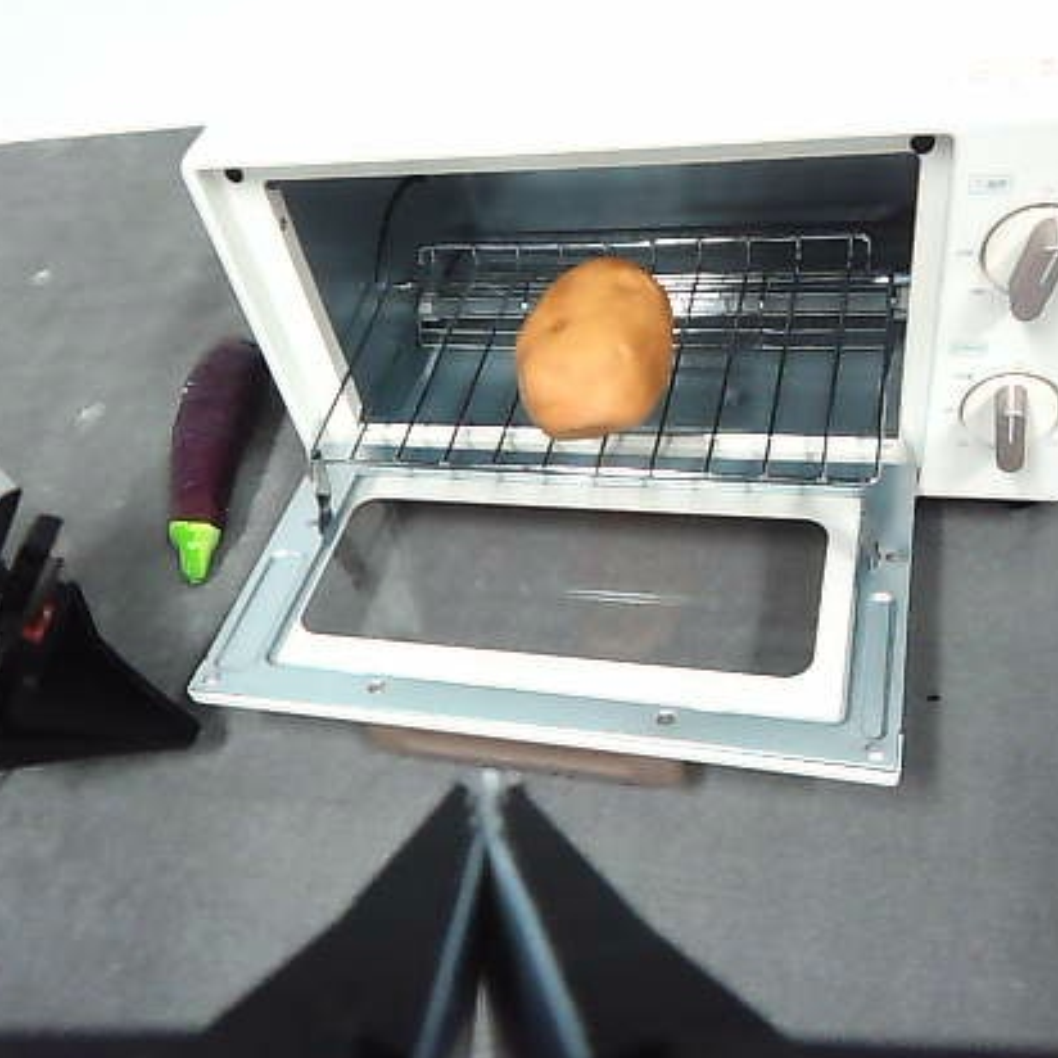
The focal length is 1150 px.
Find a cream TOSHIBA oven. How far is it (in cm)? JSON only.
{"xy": [889, 229], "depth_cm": 58.8}
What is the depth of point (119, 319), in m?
0.767
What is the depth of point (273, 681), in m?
0.491
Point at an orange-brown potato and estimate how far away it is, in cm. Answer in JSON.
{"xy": [597, 340], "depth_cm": 45.4}
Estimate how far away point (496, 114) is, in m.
0.441
